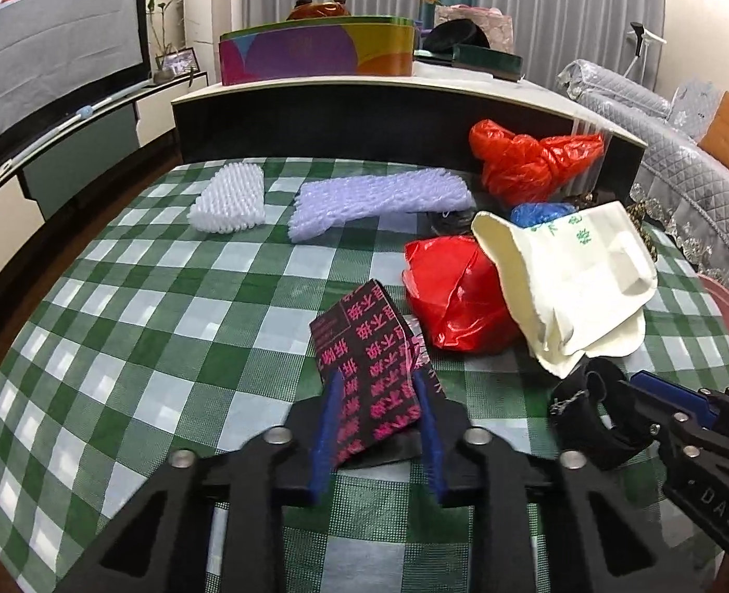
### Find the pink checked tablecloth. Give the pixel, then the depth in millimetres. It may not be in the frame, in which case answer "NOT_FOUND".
NOT_FOUND

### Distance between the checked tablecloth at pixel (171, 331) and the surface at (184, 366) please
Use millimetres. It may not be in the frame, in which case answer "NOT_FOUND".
31mm

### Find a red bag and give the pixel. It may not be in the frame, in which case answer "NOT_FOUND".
(452, 299)

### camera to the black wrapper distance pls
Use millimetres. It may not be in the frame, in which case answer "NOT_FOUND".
134mm

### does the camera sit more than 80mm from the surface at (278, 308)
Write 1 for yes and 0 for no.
1

